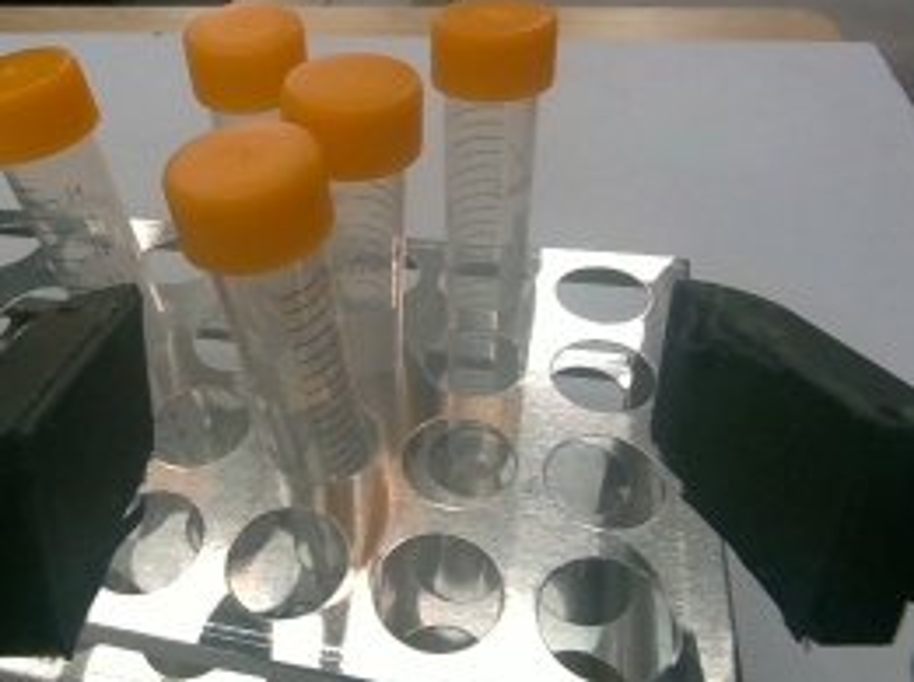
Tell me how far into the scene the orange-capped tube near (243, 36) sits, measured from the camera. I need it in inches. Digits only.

4.9

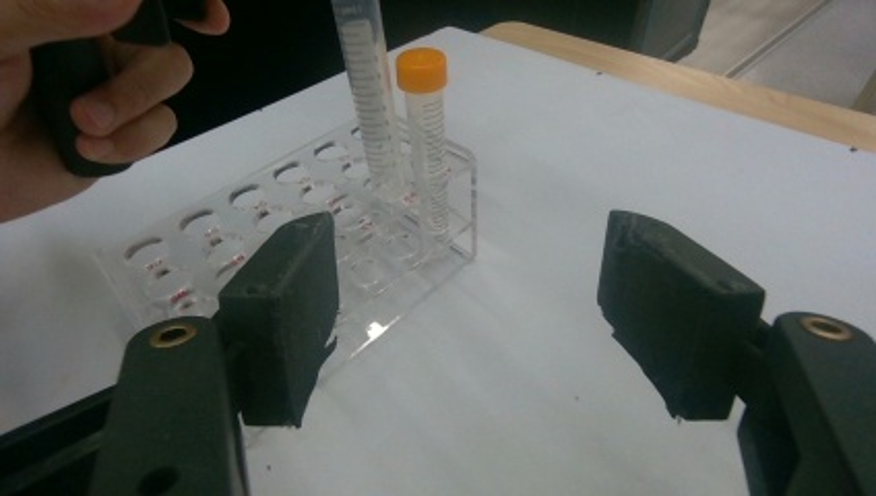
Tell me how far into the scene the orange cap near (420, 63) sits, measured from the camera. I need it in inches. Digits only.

7.0

